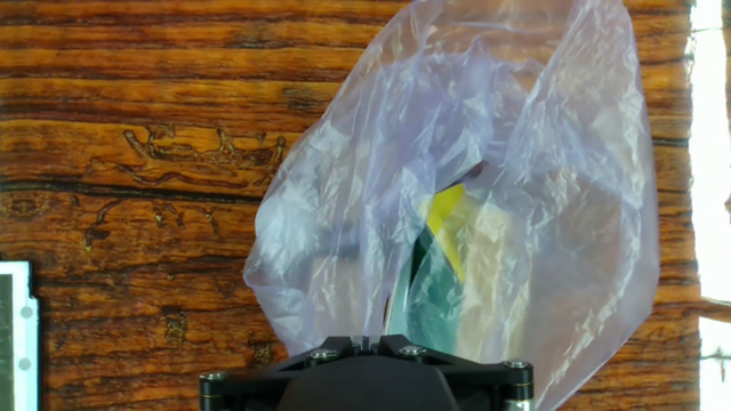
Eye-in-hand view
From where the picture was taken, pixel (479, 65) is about 37.6 centimetres away.
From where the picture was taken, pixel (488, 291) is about 33.1 centimetres away.
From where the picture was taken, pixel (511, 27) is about 38.6 centimetres away.
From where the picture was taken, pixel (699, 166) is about 44.8 centimetres away.
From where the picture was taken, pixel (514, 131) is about 34.6 centimetres away.
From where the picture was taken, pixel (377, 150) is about 34.1 centimetres away.
